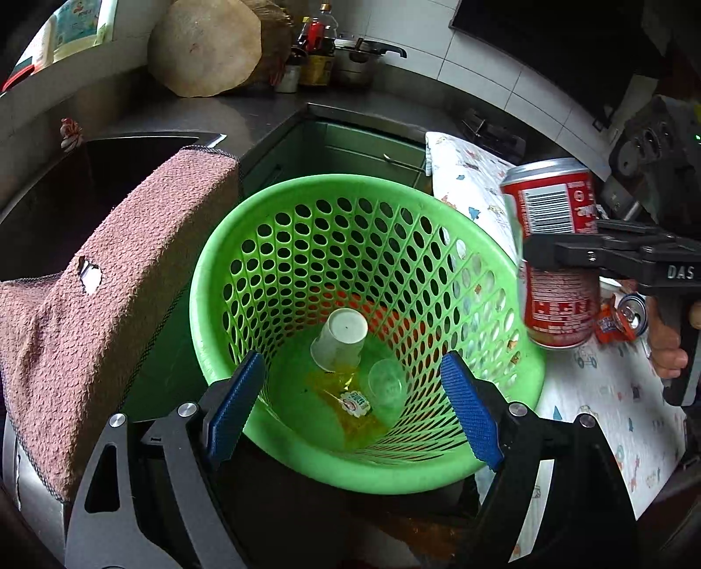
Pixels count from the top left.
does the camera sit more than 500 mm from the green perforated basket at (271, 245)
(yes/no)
no
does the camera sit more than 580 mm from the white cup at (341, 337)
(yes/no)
no
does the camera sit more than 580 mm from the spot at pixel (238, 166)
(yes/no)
no
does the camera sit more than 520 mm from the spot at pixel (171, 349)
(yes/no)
no
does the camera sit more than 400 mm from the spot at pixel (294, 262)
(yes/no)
no
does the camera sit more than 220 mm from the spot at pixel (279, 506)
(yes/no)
yes
